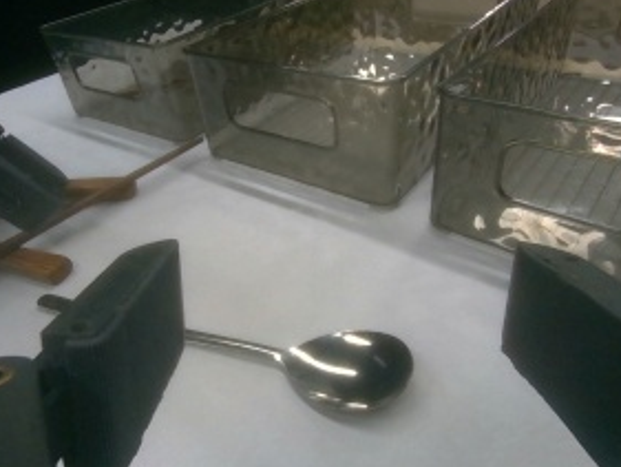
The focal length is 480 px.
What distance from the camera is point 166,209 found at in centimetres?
30.1

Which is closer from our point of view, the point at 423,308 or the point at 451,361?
the point at 451,361

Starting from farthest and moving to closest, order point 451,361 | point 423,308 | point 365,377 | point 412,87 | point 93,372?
point 412,87
point 423,308
point 451,361
point 365,377
point 93,372

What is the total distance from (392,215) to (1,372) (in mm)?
235

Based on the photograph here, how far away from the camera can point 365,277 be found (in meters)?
0.239

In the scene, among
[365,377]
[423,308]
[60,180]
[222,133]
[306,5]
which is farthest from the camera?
[306,5]

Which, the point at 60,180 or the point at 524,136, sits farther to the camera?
the point at 60,180

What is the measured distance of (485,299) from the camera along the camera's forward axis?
221mm

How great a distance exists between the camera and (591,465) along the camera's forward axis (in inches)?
6.28

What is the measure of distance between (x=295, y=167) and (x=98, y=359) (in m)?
0.247

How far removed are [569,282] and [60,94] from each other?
20.55 inches

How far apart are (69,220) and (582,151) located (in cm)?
28.1

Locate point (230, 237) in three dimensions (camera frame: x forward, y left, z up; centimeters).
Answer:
(27.3, 4.5, -0.3)

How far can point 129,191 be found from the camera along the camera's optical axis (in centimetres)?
31.1

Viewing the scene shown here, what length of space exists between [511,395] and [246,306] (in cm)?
11.9

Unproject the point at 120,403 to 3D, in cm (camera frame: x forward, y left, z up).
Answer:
(6.8, 2.7, -2.4)

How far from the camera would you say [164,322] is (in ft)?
0.284

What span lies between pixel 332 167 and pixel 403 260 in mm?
72

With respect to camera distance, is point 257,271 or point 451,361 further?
point 257,271

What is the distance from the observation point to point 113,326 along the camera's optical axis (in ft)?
0.217

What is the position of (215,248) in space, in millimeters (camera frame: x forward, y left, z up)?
(265, 53, -9)

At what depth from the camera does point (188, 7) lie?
1.675 feet

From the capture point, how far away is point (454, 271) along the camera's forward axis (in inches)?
9.36
